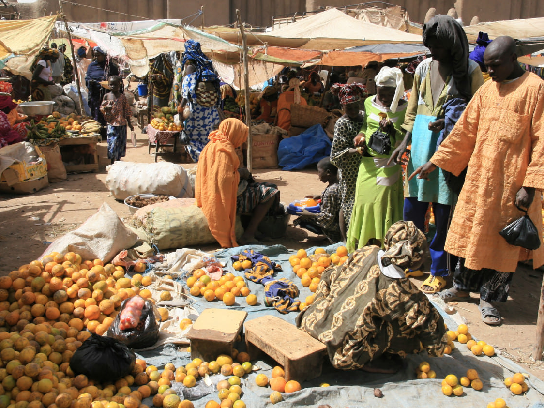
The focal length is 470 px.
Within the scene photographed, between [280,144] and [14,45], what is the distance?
19.6 feet

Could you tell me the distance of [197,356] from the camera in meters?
3.24

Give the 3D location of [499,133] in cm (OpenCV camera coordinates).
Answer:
(171, -53, 356)

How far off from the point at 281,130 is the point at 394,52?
2.83 meters

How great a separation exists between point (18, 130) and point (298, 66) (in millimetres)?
7288

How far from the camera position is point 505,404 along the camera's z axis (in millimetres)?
2808

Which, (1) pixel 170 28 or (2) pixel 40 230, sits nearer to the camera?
(2) pixel 40 230

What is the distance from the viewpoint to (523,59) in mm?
15157

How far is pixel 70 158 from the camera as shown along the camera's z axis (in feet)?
30.4

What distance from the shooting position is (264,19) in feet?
101

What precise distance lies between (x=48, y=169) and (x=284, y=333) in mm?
6891

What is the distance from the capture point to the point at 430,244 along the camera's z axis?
4.60m

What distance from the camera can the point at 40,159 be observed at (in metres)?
7.95

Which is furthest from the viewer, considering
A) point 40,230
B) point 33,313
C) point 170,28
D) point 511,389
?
point 170,28

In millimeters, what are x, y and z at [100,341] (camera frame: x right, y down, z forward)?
(-1059, 848, 2915)

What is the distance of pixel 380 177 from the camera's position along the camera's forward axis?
4.56 metres

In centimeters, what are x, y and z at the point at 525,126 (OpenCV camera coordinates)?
(185, -57, 345)

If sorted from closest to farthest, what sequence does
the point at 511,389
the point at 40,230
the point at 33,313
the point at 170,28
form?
1. the point at 511,389
2. the point at 33,313
3. the point at 40,230
4. the point at 170,28

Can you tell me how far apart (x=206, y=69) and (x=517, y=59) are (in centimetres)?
577

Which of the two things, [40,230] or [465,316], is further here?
[40,230]

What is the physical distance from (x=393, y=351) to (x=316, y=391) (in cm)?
58

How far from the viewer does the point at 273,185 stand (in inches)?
228

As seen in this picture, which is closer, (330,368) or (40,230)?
(330,368)
